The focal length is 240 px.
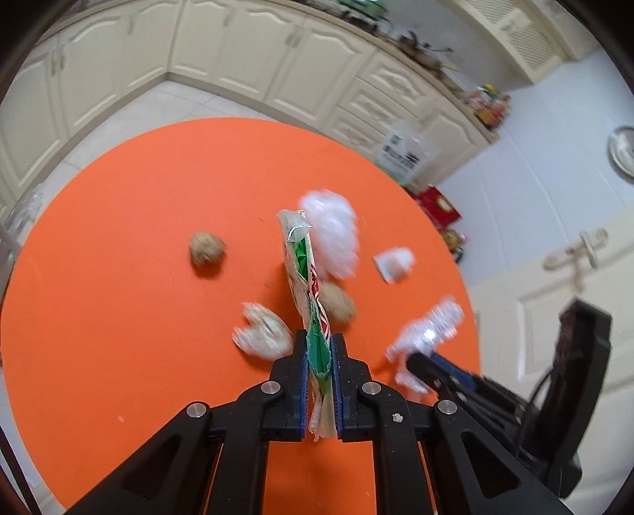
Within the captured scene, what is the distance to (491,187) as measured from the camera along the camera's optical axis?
3.192ft

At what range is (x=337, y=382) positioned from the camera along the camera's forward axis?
0.085 metres

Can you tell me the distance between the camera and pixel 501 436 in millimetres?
104

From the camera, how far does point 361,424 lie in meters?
0.068

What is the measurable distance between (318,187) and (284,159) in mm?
61

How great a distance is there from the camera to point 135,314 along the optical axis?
16.9 cm

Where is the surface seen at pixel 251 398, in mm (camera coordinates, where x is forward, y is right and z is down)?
(72, -22, 39)

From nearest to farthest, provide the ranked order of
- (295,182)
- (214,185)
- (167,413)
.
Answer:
(167,413) < (214,185) < (295,182)

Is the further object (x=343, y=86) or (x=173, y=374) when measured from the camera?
(x=343, y=86)

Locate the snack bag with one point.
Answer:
(307, 273)

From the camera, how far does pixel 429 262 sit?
0.370 metres

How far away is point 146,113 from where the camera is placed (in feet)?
3.139

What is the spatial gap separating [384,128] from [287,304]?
139.6cm

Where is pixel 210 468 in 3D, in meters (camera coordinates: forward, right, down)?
(0.053, -0.033, 0.058)

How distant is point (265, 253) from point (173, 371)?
0.144m

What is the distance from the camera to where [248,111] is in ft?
4.244

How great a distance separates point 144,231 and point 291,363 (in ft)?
0.668

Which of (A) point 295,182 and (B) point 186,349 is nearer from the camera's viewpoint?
(B) point 186,349
